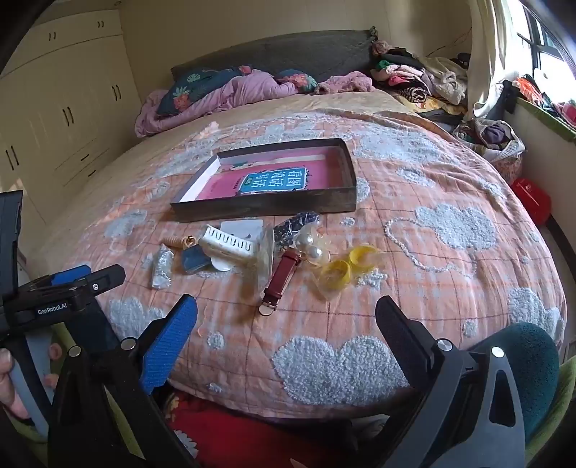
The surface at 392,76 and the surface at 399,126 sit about 111.2 cm from each other.
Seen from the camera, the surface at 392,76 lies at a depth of 118.2 cm.
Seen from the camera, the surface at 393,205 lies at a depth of 30.0 cm.
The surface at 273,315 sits 22.2 cm from the camera.
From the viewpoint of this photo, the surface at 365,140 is 51.3 cm away.
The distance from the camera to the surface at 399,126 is 58.0 cm.
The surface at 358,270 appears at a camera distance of 23.1 cm.
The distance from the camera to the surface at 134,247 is 34.2 cm.
